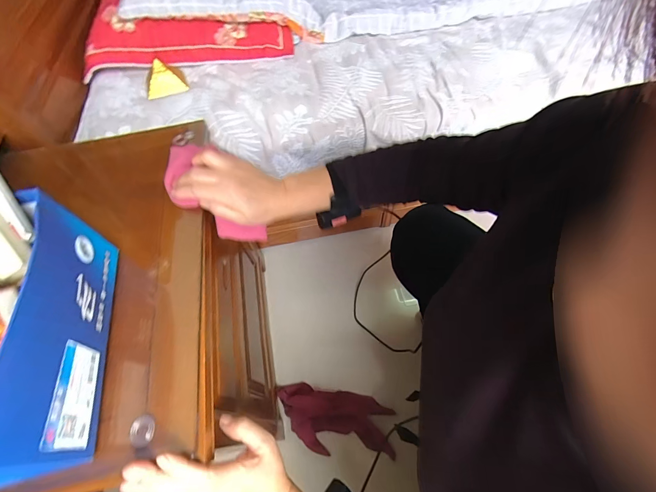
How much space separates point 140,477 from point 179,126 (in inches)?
19.29

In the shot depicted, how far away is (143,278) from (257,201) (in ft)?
0.620

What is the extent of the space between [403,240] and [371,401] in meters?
0.414

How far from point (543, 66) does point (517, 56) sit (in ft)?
0.190

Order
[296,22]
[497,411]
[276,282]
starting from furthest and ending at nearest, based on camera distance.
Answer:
1. [276,282]
2. [296,22]
3. [497,411]

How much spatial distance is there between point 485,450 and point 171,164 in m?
0.468

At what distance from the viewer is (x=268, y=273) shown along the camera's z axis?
3.113 ft

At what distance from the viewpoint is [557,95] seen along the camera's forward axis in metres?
0.640

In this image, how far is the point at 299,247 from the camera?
0.963m

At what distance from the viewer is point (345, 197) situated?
435 millimetres

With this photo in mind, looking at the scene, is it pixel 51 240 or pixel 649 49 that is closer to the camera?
pixel 51 240

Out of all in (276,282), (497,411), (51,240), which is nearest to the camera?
(497,411)

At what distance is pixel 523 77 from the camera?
639 mm

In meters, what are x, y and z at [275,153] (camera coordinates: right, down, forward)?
(-0.101, -0.178, 0.594)

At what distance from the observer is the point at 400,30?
736 millimetres

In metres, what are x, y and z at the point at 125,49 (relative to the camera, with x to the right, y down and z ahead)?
(-0.436, -0.422, 0.663)

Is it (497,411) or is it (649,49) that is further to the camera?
(649,49)

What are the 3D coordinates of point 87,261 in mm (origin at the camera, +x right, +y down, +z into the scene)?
(-248, 16, 319)

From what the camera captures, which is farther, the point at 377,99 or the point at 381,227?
the point at 381,227

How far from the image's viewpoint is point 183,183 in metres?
0.412

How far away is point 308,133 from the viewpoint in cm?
58.9

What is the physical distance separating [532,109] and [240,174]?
0.604 meters

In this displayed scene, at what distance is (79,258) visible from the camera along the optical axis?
12.34 inches
